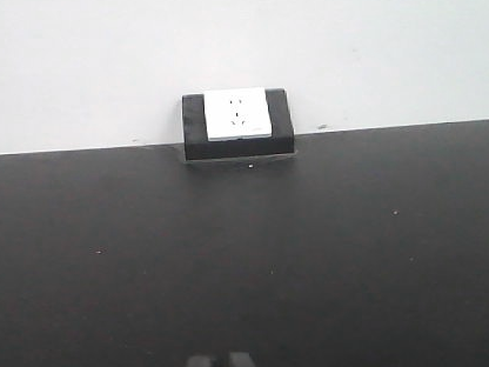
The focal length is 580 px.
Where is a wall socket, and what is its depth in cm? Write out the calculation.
Pixel: (236, 114)
Edge pixels: (206, 116), (268, 112)
Size in pixels = sqrt((268 - 206)^2 + (116 - 112)^2) = 62 px
True size: about 8.4 cm
Depth = focal length * true size / size in pixels = 580 * 8.4 / 62 = 78.6 cm
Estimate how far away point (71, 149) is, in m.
0.837
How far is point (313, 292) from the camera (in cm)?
44.6
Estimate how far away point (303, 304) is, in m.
0.433
